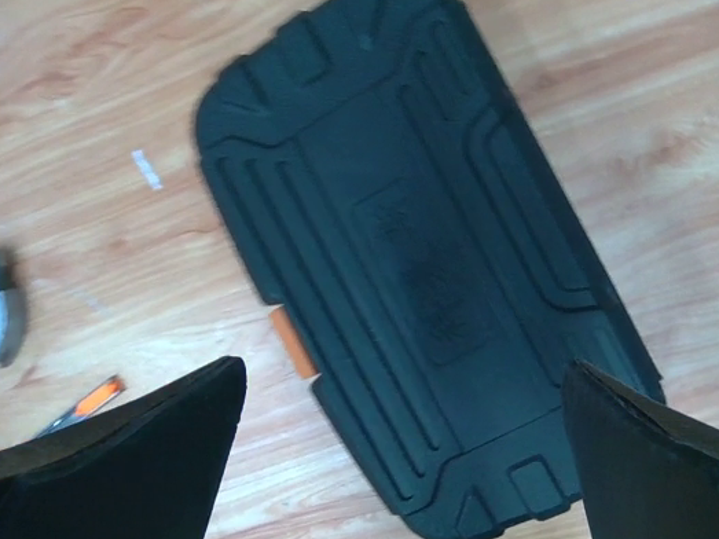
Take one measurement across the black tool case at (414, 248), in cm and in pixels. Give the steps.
Physical size ≈ 24.0 cm
Opposite edges: (292, 20), (557, 513)
Size in pixels = √((557 − 292)² + (513 − 20)²) = 560 px
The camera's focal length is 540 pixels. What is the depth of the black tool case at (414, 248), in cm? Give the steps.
Distance = focal length × physical size / size in pixels = 540 × 24.0 / 560 = 23.1 cm
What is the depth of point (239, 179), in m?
0.236
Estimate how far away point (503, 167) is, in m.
0.219
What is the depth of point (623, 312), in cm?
22.6
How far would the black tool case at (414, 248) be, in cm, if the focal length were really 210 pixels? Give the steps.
Distance = focal length × physical size / size in pixels = 210 × 24.0 / 560 = 9.0 cm
